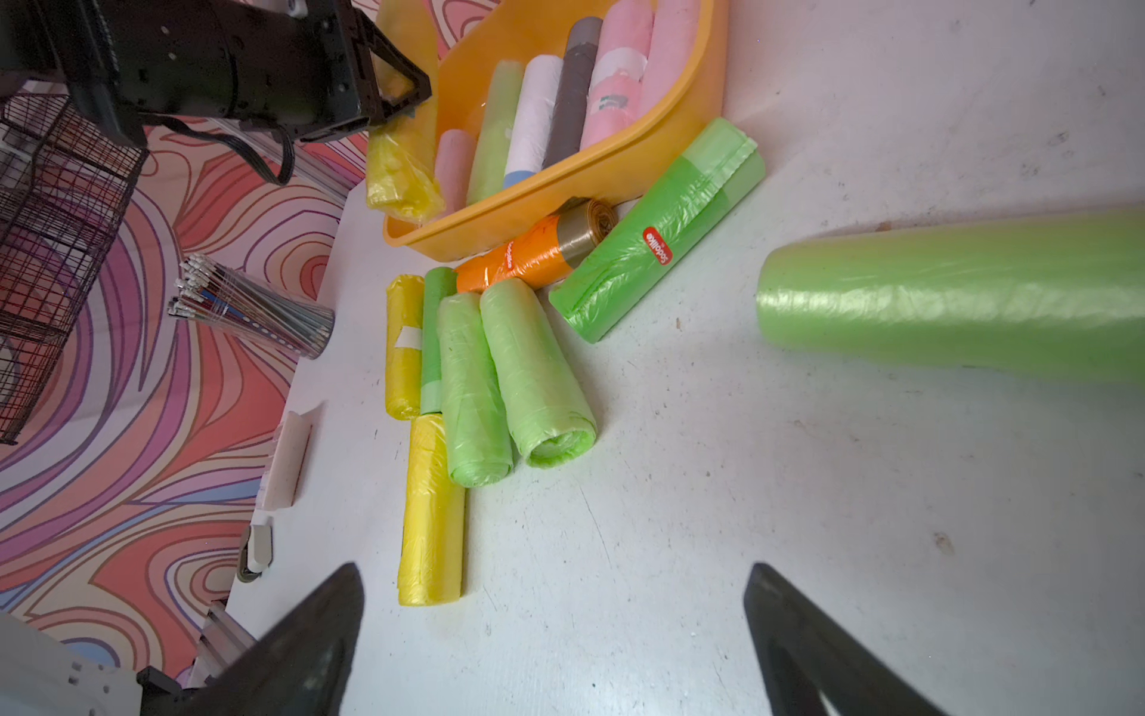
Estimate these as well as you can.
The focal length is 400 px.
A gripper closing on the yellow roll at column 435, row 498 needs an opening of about 4.4 cm.
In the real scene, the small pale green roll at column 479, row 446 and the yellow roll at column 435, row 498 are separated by 6.3 cm, point to point.
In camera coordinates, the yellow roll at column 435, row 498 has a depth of 31.1 cm.
